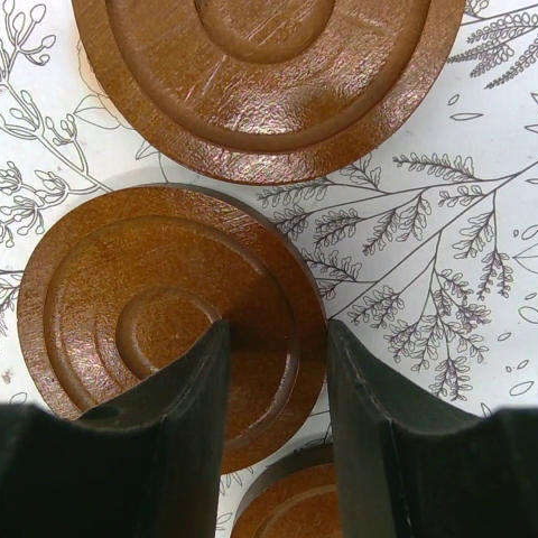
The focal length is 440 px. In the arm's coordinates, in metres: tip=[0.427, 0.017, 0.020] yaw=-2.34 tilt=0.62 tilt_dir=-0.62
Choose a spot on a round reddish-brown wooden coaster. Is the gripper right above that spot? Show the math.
Round reddish-brown wooden coaster: pixel (251, 90)
Going straight down, the gripper lands at: (281, 330)
Offset right in the picture ≈ -0.009 m
Offset up in the picture ≈ 0.075 m
Picture right, in the arm's axes = (cos(yaw), sin(yaw)) = (cos(-2.34), sin(-2.34)) = (-0.696, -0.718)
Picture up, in the arm's axes = (-sin(yaw), cos(yaw)) = (0.718, -0.696)
Move = offset right · picture right + offset up · picture up = -0.009 · (-0.696, -0.718) + 0.075 · (0.718, -0.696) = (0.060, -0.046) m
Goal = tip + move = (0.427, 0.017) + (0.060, -0.046) = (0.487, -0.029) m
Distance to move = √(0.060² + (-0.046)²) = 0.076 m
Lined up (within 0.02 m)? 0.076 ≥ 0.02, so no
